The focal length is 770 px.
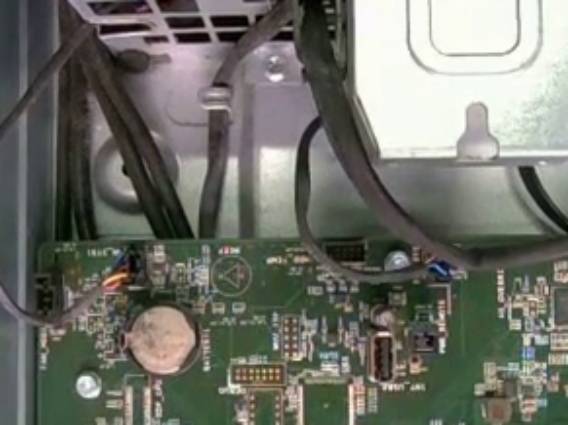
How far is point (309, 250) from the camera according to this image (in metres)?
0.233

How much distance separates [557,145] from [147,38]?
0.137 metres

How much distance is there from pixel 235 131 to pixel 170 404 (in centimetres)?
9.0

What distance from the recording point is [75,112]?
0.256 metres

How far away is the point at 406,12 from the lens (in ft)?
0.517

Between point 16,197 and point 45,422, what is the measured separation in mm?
69

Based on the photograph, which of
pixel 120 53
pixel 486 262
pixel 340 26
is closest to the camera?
pixel 340 26

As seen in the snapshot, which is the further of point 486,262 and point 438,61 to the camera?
point 486,262

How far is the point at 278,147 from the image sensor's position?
25.3cm

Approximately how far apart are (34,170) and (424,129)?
13.6 cm

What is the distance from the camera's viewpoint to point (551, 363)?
0.748 ft

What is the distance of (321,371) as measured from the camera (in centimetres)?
23.1

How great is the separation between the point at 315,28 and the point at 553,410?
0.134 meters

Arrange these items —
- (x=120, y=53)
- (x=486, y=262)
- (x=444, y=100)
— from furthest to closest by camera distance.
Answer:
(x=120, y=53) → (x=486, y=262) → (x=444, y=100)

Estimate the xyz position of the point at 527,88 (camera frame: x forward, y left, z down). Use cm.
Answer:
(15.4, -4.8, -2.4)

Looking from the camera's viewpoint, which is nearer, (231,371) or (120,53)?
(231,371)

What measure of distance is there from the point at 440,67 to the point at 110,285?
4.36 inches

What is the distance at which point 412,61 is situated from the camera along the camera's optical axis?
15.6cm

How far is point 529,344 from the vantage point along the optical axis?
229mm

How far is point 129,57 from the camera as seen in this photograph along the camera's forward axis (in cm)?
25.5

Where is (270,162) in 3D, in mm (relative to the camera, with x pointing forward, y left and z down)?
(253, 4, -16)

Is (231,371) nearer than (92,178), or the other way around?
(231,371)

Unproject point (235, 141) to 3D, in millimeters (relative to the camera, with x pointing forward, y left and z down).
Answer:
(255, 16, -23)
